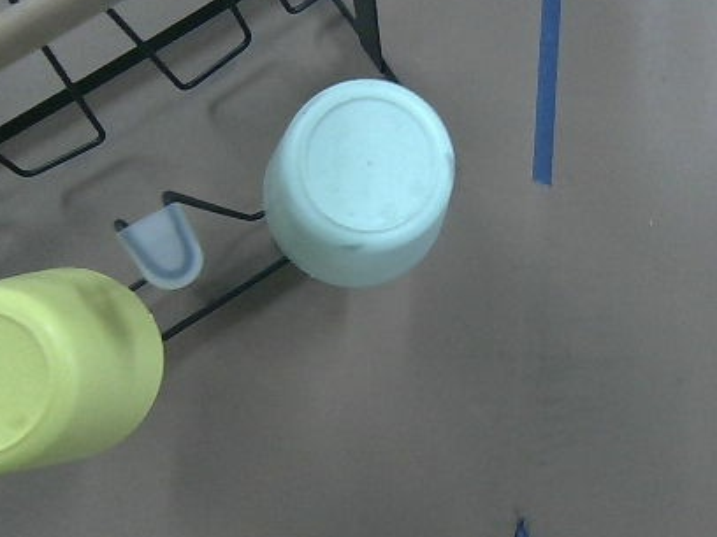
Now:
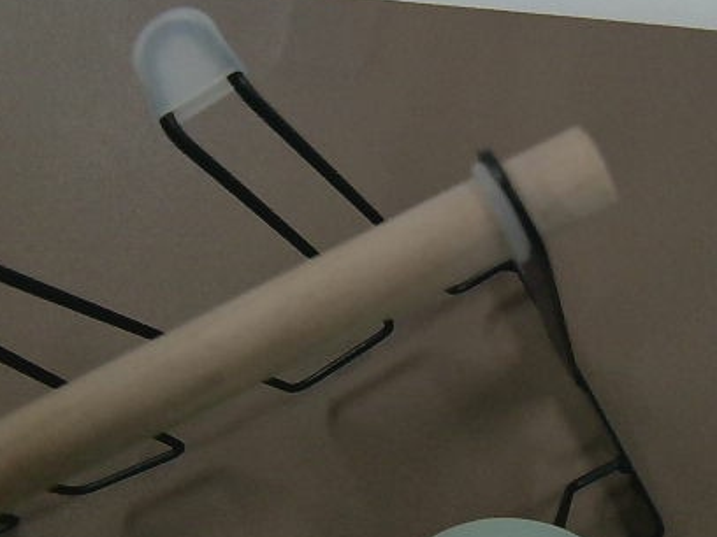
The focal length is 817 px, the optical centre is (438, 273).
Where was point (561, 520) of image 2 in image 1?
hidden
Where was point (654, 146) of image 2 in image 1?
out of view
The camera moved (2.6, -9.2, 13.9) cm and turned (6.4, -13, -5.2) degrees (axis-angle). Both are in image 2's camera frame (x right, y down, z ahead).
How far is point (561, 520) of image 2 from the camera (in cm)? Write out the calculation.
Same point in image 1: hidden, so can't triangulate
Estimated depth ≈ 26.9 cm
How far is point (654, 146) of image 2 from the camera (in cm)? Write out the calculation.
Same point in image 1: out of view, so can't triangulate
Estimated depth ≈ 29.6 cm
